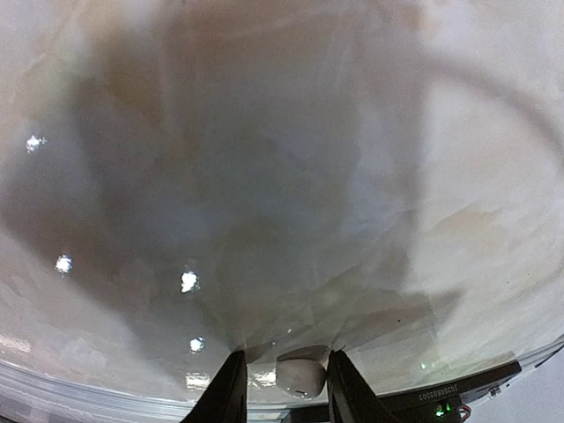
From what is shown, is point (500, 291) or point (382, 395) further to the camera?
point (382, 395)

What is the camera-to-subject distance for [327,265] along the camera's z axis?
0.07 m

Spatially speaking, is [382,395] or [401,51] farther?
[382,395]

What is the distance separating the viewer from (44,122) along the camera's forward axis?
0.04 m

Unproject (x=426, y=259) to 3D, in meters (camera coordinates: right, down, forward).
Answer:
(0.036, 0.012, 0.069)

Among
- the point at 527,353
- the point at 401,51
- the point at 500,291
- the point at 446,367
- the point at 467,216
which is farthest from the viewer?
the point at 527,353

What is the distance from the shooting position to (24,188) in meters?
0.04

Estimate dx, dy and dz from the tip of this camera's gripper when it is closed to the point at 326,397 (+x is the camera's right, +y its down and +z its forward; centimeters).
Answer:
(2.2, 4.8, 4.6)

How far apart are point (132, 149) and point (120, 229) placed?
0.062 ft

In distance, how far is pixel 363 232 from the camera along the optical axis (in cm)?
6.1

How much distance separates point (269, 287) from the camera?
6.9 cm

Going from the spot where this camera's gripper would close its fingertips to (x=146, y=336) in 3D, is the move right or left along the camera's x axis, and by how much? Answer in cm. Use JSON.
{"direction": "left", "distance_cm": 4.3}

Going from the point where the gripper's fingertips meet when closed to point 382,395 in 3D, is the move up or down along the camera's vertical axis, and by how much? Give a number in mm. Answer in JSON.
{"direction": "down", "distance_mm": 59}

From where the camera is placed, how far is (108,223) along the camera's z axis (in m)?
0.05

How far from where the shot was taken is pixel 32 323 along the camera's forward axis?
0.252 feet

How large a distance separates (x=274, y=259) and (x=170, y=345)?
5.2 centimetres

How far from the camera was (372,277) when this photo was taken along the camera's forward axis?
0.07 m

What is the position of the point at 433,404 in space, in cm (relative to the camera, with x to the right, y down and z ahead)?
(9.9, 12.8, 15.4)

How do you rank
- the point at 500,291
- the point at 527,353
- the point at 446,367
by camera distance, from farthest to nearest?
the point at 527,353 → the point at 446,367 → the point at 500,291

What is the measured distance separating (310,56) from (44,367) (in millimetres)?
173

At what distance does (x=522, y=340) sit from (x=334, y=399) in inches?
6.12

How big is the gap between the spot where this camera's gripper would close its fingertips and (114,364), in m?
0.07

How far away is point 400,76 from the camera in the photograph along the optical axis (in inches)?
1.62

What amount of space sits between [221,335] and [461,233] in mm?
71

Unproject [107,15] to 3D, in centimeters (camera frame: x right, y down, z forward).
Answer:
(-2.4, -2.7, 3.1)

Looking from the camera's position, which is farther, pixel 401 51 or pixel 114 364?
pixel 114 364

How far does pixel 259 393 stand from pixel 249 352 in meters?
0.05
